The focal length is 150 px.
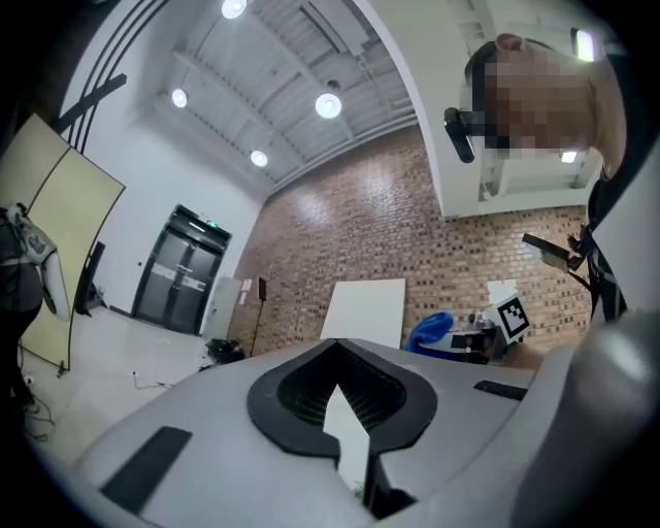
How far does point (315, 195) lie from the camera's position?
3.583 m

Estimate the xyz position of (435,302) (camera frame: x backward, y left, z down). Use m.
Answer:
(-1.377, -1.010, 0.409)

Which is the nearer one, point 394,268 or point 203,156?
point 394,268

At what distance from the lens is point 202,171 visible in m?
3.613

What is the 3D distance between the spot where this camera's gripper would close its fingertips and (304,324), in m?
2.277

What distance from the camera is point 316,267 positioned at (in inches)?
99.27

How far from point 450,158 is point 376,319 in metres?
1.673

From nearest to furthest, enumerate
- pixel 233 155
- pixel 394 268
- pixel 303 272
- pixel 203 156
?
1. pixel 394 268
2. pixel 303 272
3. pixel 203 156
4. pixel 233 155

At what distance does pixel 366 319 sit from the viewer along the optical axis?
62.97 inches

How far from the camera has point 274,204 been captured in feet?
16.019

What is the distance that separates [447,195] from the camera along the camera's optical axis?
1375mm

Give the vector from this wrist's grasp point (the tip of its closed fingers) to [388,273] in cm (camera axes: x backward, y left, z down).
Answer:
(-169.3, -63.2, 8.9)

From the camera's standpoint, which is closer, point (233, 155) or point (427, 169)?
point (427, 169)

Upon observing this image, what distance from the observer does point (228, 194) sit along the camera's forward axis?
439.9 centimetres

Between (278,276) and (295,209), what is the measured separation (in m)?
1.838

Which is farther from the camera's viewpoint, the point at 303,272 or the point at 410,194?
the point at 303,272

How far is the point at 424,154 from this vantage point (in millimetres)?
2244

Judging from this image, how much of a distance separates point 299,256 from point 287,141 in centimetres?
407.3

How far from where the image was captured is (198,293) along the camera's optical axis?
363.6 centimetres

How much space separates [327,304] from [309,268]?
0.760 meters

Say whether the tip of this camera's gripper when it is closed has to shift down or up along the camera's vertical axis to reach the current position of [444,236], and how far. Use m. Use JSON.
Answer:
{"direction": "up", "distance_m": 0.344}

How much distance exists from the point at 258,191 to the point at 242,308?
4.379 metres

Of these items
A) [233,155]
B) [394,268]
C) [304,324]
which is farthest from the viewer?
[233,155]

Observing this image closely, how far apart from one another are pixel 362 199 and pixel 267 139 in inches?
168.43

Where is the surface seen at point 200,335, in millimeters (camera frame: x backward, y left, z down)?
(-3419, 3842, 2124)

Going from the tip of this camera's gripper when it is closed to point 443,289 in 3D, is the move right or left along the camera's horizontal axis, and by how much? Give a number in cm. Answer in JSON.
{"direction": "right", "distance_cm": 109.6}

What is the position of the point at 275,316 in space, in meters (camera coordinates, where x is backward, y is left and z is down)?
(-2.594, 1.041, 0.965)
